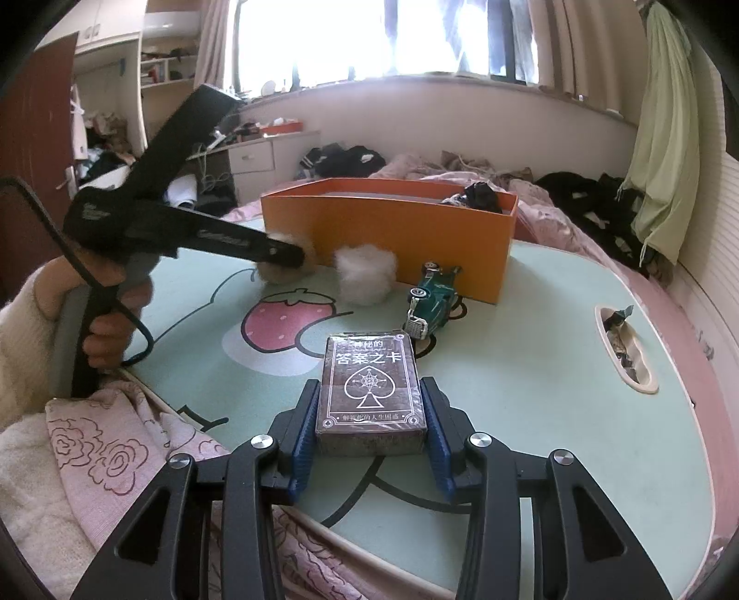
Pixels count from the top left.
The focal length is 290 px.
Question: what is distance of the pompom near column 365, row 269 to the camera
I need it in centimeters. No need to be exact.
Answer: 20

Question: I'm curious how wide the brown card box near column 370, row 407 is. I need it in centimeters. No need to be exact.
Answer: 4

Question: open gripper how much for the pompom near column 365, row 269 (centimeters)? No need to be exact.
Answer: 4

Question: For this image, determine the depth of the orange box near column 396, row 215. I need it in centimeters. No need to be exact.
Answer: 21

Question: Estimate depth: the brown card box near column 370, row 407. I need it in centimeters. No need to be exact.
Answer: 11

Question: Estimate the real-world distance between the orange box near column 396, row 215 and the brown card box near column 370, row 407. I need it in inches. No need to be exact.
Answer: 6

